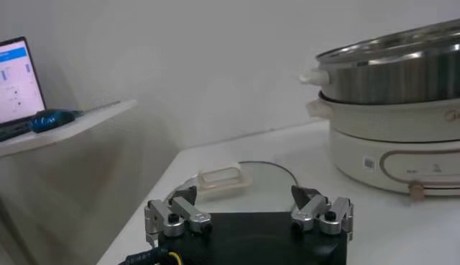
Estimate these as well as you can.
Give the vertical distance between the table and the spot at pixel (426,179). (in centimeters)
3.9 cm
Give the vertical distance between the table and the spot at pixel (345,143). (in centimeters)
7.5 cm
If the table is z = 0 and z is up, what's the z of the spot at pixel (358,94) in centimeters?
16.0 cm
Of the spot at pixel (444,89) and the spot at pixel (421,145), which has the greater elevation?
The spot at pixel (444,89)
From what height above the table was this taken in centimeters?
25.5 cm
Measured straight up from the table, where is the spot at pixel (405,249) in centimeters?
0.0 cm
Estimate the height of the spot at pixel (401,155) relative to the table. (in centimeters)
7.2 cm
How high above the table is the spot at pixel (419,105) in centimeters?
14.5 cm
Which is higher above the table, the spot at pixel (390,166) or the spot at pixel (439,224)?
The spot at pixel (390,166)
